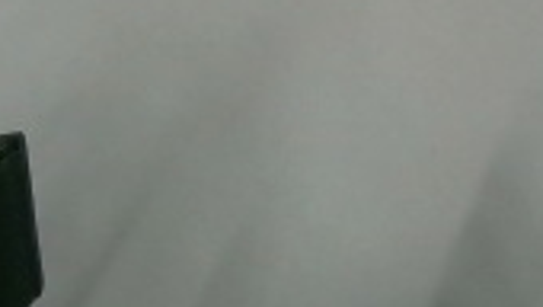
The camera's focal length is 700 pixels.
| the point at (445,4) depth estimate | 6.5 inches |
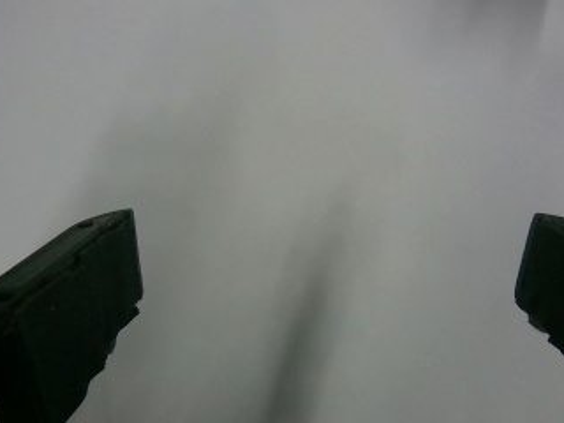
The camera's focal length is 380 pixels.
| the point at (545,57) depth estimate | 8.7 inches |
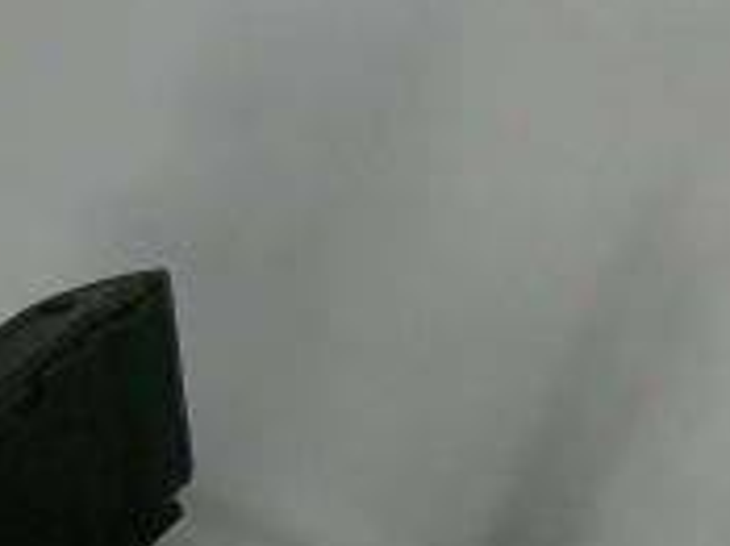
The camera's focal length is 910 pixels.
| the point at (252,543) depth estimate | 8.1 inches |
